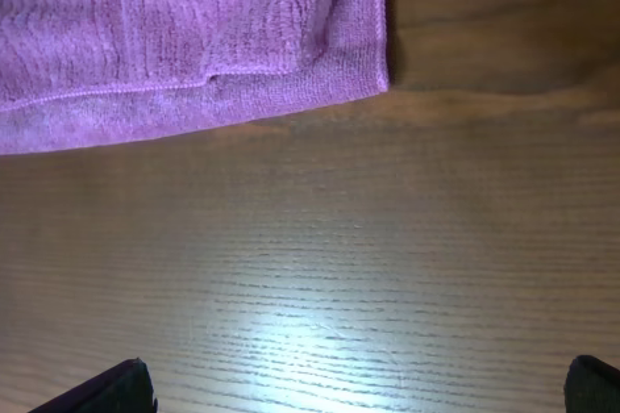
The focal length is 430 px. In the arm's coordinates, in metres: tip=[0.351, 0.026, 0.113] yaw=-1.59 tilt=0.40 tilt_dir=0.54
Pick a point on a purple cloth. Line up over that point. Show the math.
Purple cloth: pixel (66, 72)
Spot straight below the gripper: (405, 281)
Gap right in the image ≈ -0.184 m
Gap up in the image ≈ 0.109 m
Image right, in the arm's axes = (cos(yaw), sin(yaw)) = (cos(-1.59), sin(-1.59)) = (-0.019, -1.000)
Image up, in the arm's axes = (-sin(yaw), cos(yaw)) = (1.000, -0.019)
Move = gap right × image right + gap up × image up = -0.184 × (-0.019, -1.000) + 0.109 × (1.000, -0.019) = (0.112, 0.182) m
New position = tip + move = (0.351, 0.026) + (0.112, 0.182) = (0.463, 0.208) m
Distance to move = √(0.112² + 0.182²) = 0.214 m
Lined up already (within 0.02 m)? 0.214 ≥ 0.02, so no
